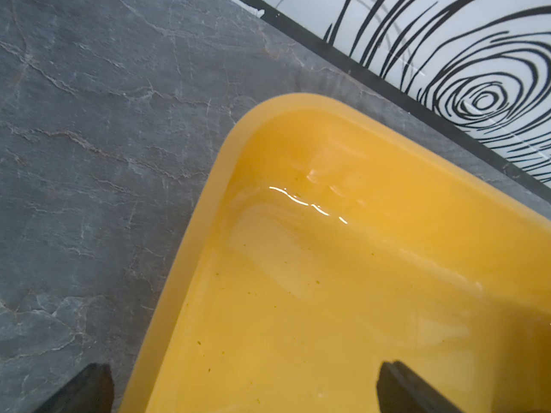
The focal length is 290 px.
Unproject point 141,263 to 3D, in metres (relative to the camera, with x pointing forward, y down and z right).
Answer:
(0.153, 0.030, -0.076)

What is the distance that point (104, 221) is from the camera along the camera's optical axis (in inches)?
5.92

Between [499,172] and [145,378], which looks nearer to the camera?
[145,378]

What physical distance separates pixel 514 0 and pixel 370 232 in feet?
0.62

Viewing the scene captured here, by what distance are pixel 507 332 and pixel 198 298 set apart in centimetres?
25.2

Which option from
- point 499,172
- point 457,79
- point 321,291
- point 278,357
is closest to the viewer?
point 278,357

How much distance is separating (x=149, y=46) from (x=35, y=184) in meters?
0.11

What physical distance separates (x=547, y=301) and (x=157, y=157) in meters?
0.31

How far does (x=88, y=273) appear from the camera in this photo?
142 mm

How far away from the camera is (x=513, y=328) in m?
0.26

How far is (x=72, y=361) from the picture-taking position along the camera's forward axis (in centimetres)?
13.1

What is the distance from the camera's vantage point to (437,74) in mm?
291

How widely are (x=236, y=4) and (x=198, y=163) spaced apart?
131mm

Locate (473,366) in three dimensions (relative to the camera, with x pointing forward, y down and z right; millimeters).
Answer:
(231, 113, 146)

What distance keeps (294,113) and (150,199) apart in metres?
0.10

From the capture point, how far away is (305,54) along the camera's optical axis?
24.0cm

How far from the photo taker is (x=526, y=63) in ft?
0.88

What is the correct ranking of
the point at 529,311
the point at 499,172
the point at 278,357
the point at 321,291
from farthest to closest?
the point at 499,172 > the point at 529,311 > the point at 321,291 > the point at 278,357

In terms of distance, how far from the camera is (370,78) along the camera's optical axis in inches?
11.64

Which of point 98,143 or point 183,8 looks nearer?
point 98,143

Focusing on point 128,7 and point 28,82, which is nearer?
point 28,82

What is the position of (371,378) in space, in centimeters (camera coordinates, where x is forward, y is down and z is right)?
(19.4, 10.5, 6.1)

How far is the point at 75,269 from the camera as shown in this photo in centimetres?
14.0
